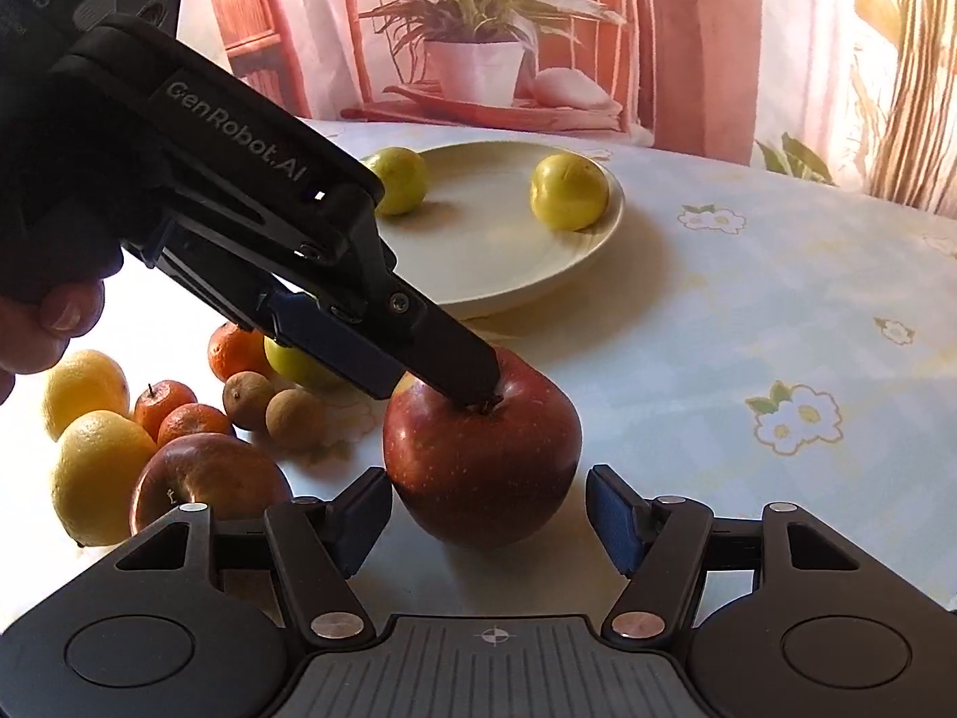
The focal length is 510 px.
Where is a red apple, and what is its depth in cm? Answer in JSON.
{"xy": [476, 478], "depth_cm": 12.1}
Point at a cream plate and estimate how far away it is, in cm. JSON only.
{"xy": [476, 249], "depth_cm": 30.1}
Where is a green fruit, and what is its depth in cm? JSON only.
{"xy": [403, 172], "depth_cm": 32.0}
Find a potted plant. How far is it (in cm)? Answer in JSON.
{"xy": [479, 8], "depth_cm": 48.7}
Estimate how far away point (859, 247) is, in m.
0.270
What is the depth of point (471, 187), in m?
0.357
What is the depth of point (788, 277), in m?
0.255
